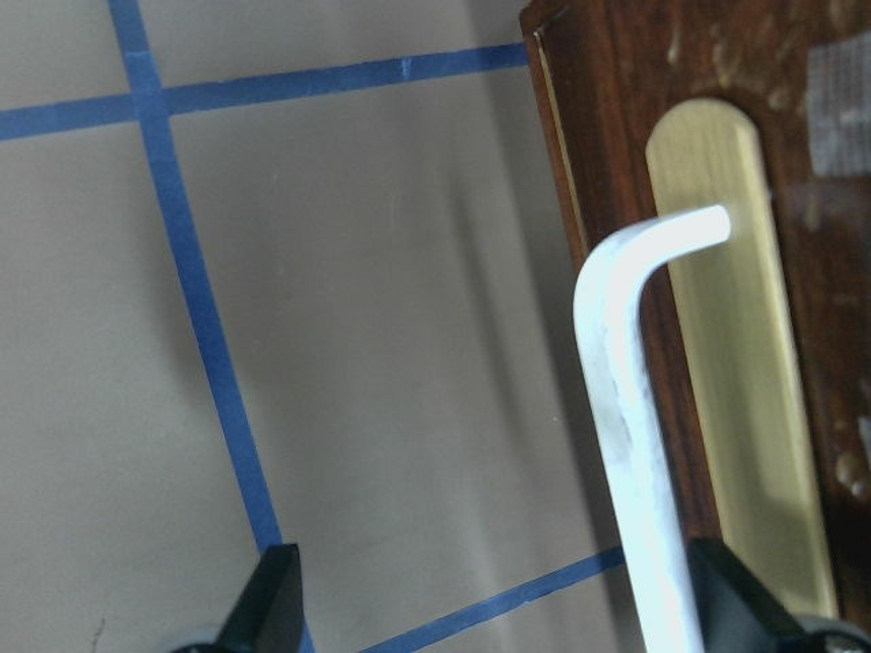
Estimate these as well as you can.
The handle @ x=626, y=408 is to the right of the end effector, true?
Yes
